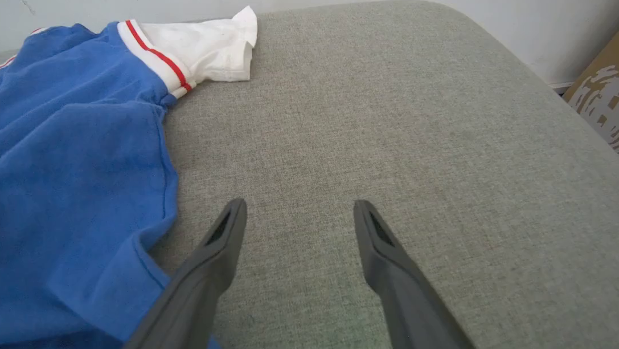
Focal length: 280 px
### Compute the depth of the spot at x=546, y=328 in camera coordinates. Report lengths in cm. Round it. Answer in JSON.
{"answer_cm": 13}

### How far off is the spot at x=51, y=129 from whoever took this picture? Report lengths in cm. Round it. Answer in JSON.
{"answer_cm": 13}

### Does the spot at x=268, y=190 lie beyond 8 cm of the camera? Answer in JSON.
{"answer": true}

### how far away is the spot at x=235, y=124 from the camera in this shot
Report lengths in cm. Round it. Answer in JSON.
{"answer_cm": 19}

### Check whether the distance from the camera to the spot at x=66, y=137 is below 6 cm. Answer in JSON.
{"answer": false}

